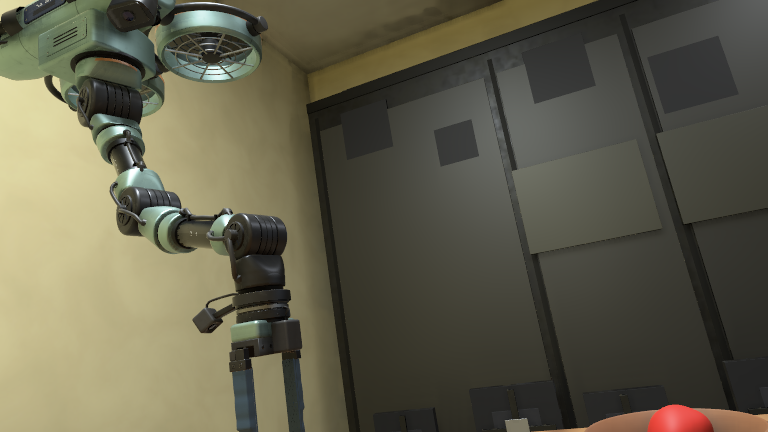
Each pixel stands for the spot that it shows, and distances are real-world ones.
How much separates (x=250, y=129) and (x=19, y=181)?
1.62 meters

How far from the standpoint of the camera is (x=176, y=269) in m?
2.39

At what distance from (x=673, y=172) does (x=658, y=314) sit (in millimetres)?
766

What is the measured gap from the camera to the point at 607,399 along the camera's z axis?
2468 millimetres

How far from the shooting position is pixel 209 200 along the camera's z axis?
8.968 feet

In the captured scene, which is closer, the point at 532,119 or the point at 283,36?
the point at 532,119

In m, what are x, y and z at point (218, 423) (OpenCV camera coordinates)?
(-0.823, 1.031, 2.414)

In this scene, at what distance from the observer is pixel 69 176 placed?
1978 mm

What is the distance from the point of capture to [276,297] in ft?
1.88

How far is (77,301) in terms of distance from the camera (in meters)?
1.89

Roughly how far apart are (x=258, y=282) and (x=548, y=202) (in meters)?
2.54

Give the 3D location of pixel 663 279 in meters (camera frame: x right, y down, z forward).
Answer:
(1.486, 0.338, 2.583)

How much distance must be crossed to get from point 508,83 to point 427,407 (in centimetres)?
207.1

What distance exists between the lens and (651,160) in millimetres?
2693

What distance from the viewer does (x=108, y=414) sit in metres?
1.90

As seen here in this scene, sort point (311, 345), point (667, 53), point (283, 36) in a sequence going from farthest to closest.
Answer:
1. point (283, 36)
2. point (311, 345)
3. point (667, 53)

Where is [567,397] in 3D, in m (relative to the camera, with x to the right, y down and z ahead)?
(1.015, 1.004, 2.686)

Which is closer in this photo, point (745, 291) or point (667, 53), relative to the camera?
point (745, 291)

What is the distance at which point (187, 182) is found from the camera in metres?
2.60

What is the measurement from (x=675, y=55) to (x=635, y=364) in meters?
1.72

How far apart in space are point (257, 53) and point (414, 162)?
6.856 ft

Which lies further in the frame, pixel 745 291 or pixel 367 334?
pixel 367 334

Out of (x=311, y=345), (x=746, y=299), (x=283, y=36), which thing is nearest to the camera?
(x=746, y=299)
